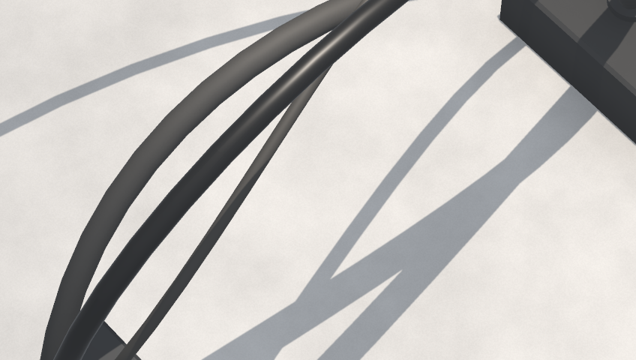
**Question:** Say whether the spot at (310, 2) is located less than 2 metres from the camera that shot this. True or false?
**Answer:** true

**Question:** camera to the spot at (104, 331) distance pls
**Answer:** 1.20 metres

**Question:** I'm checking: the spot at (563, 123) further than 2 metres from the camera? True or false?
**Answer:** false

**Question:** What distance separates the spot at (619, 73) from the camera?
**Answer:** 1.33 metres

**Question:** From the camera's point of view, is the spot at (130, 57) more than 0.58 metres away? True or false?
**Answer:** true

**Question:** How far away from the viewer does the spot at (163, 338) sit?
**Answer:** 1.32 metres

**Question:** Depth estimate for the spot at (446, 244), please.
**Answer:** 1.34 metres

